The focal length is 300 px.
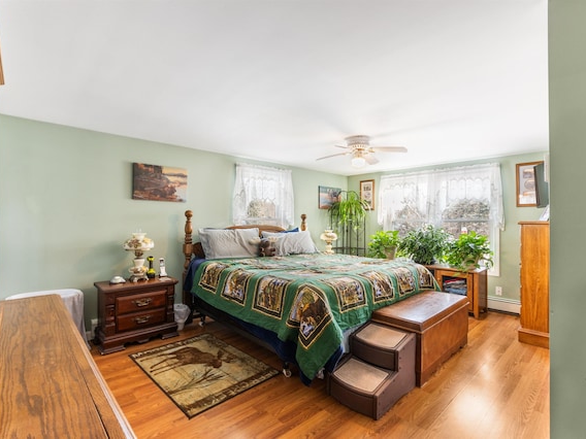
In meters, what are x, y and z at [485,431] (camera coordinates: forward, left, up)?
(1.85, -1.18, -1.30)

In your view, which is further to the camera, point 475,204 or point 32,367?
point 475,204

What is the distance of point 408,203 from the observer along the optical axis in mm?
5347

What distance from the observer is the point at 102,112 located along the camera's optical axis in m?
2.72

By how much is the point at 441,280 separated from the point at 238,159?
3.48 m

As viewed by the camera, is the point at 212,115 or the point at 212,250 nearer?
the point at 212,115

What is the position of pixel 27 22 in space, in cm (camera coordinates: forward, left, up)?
(149, 132, 98)

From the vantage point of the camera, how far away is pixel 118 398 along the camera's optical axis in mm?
2142

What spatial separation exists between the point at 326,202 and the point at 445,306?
11.2 feet

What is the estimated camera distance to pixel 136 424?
1.88 m

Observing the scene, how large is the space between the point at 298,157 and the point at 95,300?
10.3 feet

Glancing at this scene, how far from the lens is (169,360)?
8.90ft

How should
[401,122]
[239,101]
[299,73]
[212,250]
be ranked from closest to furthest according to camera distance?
[299,73], [239,101], [401,122], [212,250]

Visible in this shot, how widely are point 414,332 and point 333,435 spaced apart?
97 cm

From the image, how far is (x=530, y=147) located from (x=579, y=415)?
4.15 meters

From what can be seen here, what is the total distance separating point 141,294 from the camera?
3.12m

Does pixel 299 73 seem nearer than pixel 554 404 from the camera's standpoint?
No

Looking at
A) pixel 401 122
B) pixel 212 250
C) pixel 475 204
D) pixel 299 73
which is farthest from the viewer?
pixel 475 204

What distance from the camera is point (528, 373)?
2540 mm

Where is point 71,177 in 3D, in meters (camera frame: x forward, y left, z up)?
(3.09, 2.29, 0.43)

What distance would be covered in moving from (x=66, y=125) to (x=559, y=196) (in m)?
3.88

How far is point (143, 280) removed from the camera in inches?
128

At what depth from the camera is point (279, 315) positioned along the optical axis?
7.94 feet
